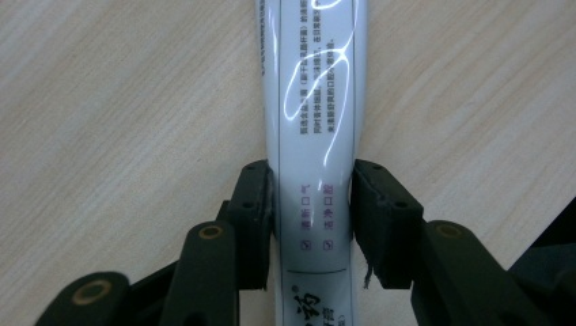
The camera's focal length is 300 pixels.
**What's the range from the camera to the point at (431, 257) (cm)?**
6.2 cm

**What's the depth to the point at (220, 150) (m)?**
0.116 m

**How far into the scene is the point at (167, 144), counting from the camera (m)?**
0.116 m

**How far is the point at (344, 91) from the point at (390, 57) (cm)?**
4.7 cm

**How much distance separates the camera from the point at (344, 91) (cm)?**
8.4 cm

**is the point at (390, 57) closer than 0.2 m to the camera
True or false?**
True

